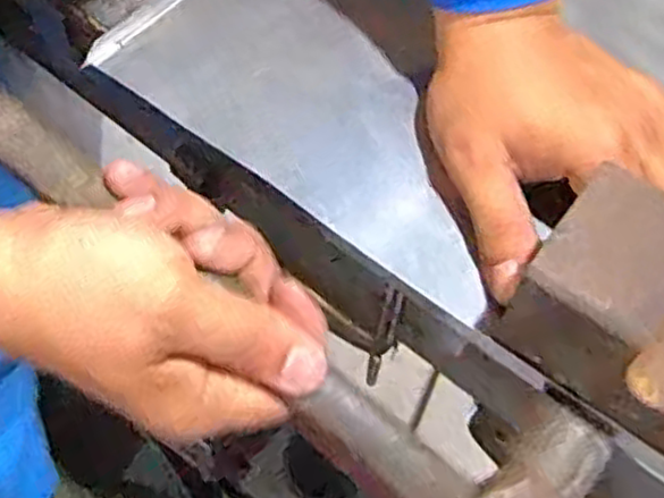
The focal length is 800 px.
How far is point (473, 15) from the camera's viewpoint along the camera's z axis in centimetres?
36.0

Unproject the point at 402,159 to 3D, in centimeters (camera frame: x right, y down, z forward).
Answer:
(3.3, -4.5, 38.7)

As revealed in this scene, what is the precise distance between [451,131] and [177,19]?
0.550 ft

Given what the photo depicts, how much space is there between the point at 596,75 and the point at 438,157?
7.8 cm

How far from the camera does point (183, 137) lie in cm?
37.3

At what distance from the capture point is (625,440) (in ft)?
1.03

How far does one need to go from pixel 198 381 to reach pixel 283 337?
34mm

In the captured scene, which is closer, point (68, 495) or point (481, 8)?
point (481, 8)

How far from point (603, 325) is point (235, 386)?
12.9 cm

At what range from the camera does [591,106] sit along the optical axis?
34.0 cm

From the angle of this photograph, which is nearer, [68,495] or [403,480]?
[403,480]

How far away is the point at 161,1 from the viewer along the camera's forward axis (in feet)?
1.41

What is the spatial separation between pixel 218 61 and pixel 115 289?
186 mm

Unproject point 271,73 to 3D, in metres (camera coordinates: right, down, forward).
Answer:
(-0.032, -0.093, 0.411)

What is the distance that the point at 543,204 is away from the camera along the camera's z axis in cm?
34.5

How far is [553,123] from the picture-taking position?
34.0 cm

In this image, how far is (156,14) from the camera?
16.64 inches

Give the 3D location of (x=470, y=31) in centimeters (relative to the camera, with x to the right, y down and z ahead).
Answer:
(6.2, -10.0, 36.0)

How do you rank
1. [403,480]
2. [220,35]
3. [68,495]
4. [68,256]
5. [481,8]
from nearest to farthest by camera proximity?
[68,256] → [403,480] → [481,8] → [220,35] → [68,495]

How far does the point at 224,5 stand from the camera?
0.43 meters

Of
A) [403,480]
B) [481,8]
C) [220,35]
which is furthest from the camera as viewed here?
[220,35]

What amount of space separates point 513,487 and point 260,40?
0.25 metres
